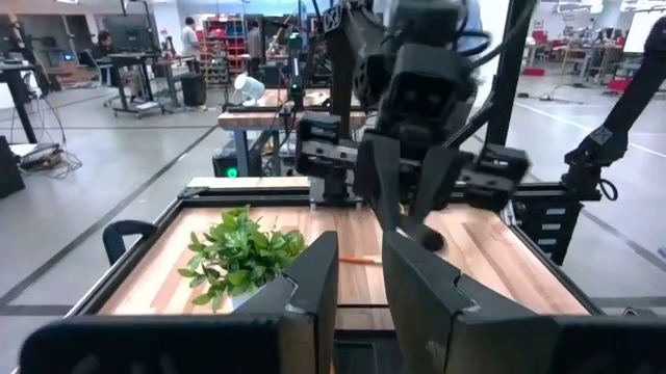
Prompt: Depth ordering question: the spot at <58, 169> in front of the spot at <98, 113> relative to the camera? True or false?
Response: True.

Prompt: In this picture, how far from the camera is the spot at <213, 33> (meters)? No need to be exact.
Response: Along the camera's viewing axis, the spot at <213, 33> is 4.9 metres out.

Prompt: how much further back is the spot at <102, 101> compared to the spot at <487, 215>
Use meters. No need to be exact.
Response: The depth offset of the spot at <102, 101> relative to the spot at <487, 215> is 4.9 metres.

